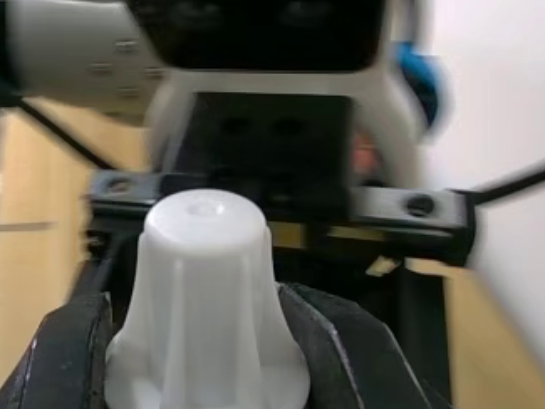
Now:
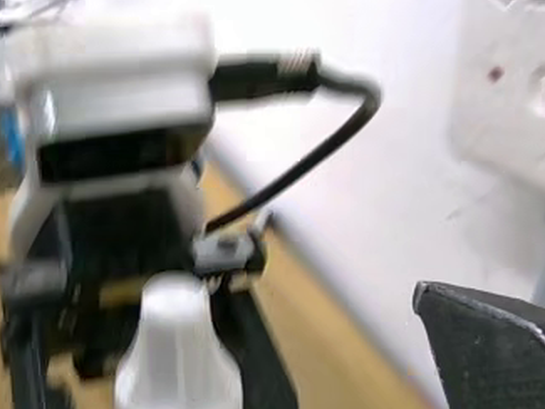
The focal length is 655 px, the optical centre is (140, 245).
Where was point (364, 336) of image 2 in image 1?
[531, 349]
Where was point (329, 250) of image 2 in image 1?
[502, 247]
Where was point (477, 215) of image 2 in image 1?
out of view
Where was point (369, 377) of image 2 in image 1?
[530, 396]
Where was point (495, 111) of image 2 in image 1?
out of view
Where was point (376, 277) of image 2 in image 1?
out of view
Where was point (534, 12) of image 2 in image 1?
out of view
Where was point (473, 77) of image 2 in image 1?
out of view
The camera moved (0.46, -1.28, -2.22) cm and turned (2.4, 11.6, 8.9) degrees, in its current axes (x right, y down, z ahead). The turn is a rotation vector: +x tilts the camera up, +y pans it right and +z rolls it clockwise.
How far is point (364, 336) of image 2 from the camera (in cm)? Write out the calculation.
Same point in image 1: (531, 349)
Lens distortion: too large to triangulate
Depth by eye ~ 40.3 cm
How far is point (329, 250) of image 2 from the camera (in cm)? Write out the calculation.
Same point in image 1: (502, 247)
Lens distortion: small
Corrected for the turn = (502, 247) rotated by (-2.4, -11.6, -8.9) degrees = (343, 231)
Disparity in y = 231 - 250 = -19 px
Pixels from centre = 231 - 245 = -14 px
Depth = (focal length * move down - pixels from centre * move ahead) / disparity = (655 * (-1.28) - (-14) * (-2.22)) / (-19) = (-838.4 - 31.08) / (-19) = -869.48 / (-19) = 45.8 cm
